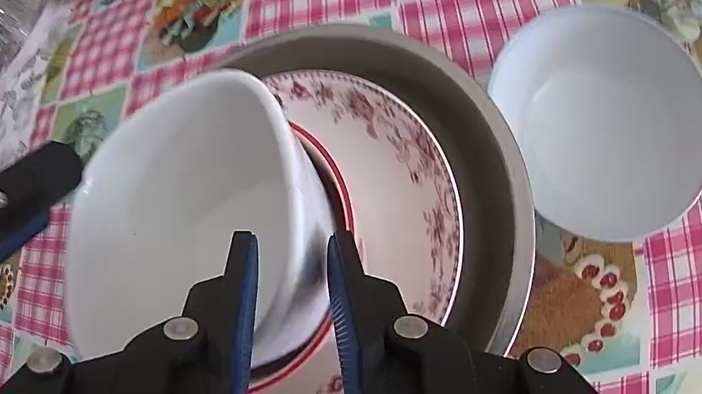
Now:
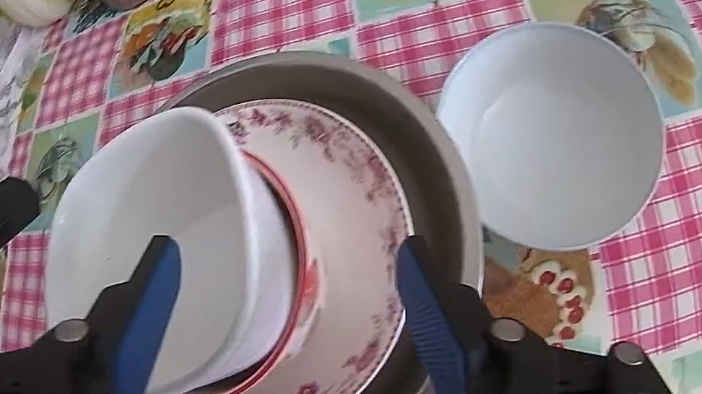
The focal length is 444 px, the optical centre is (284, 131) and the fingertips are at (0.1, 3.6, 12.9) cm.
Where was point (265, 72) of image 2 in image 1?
[306, 43]
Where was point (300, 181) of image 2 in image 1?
[342, 158]
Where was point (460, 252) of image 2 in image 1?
[512, 237]
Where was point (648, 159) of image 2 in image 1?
[699, 150]
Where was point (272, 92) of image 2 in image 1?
[313, 64]
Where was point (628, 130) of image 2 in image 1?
[678, 120]
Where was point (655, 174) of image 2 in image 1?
out of view
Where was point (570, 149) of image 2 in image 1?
[619, 137]
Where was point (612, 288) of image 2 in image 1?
[654, 285]
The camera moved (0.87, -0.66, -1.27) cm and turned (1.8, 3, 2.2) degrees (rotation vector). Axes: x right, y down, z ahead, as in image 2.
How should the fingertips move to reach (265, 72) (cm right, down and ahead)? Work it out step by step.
In image 1: (306, 43)
Lens distortion: small
With the camera's turn undone = (306, 43) rotated by (-1.8, -3, -2.2) degrees = (280, 57)
Disparity in x = 280 - 265 = 15 px
Pixels from centre = 280 - 284 = -4 px
Depth = (focal length × move right - pixels from centre × move ahead) / disparity = (444 × 0.87 - (-4) × (-1.27)) / 15 = (386.28 - 5.08) / 15 = 381.2 / 15 = 25.4 cm
Right of the camera = (x - centre x) × depth / focal length = (265 - 284) × 25.4 / 444 = -1.1 cm
Down from the camera = (y - centre y) × depth / focal length = (72 - 131) × 25.4 / 444 = -3.4 cm
Offset = (right, down, depth) - fingertips = (-1.1, -3.4, 25.4) - (0.1, 3.6, 12.9) = (-1.2, -7.0, 12.5) cm
Between the fingers? no
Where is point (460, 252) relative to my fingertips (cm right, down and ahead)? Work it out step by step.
In image 1: (512, 237)
Lens distortion: too large to triangulate
Estimated depth ≈ 16.3 cm
Right of the camera ≈ 7.0 cm
Down from the camera ≈ 4.8 cm
Offset = (right, down, depth) - fingertips = (7.0, 4.8, 16.3) - (0.1, 3.6, 12.9) = (6.9, 1.2, 3.4) cm
Between the fingers? no
